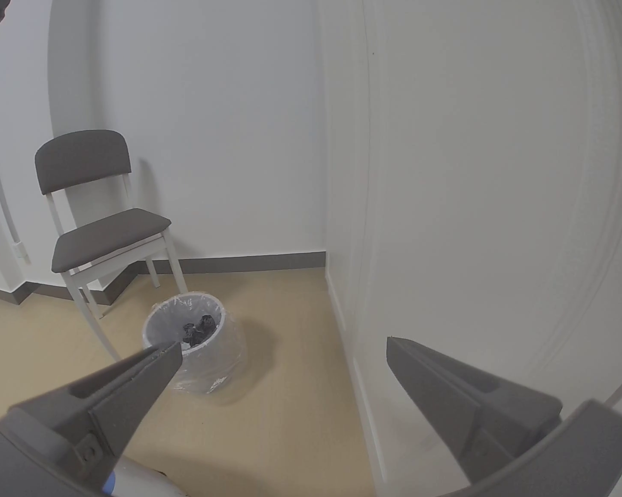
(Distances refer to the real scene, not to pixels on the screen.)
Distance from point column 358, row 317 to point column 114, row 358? about 79.4cm
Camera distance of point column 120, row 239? about 49.2cm
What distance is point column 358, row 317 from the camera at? about 49.9cm
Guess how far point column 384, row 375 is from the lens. about 35.4cm
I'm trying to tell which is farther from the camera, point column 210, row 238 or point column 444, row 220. point column 210, row 238
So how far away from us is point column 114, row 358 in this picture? about 53.3cm
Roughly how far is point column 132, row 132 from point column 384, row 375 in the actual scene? about 125.4cm
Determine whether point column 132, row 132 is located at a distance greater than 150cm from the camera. no
